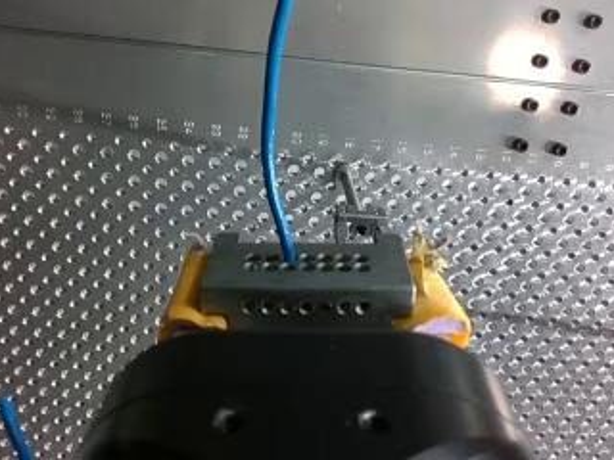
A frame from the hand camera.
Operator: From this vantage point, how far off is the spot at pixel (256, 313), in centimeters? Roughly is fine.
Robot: It's about 12 cm away.
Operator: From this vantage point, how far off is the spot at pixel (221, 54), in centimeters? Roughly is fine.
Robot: It's about 41 cm away.
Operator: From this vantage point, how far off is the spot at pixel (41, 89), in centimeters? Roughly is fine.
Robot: It's about 41 cm away.
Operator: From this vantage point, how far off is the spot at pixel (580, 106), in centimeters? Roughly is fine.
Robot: It's about 43 cm away.
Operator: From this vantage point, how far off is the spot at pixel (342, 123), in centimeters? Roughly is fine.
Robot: It's about 43 cm away.
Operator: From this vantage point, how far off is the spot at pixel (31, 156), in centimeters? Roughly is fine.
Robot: It's about 43 cm away.
